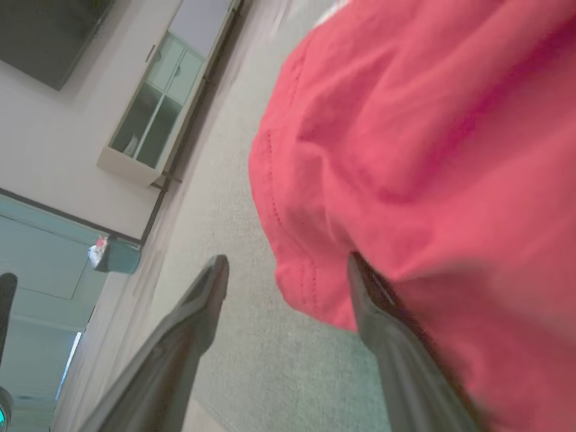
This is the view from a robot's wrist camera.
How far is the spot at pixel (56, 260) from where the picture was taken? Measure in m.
1.98 m
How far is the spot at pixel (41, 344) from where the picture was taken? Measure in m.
1.95 m
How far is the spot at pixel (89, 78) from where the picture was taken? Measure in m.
2.09 m
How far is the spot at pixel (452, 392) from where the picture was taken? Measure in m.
0.06 m
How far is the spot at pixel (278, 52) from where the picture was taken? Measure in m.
0.34 m
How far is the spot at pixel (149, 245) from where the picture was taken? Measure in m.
2.10 m
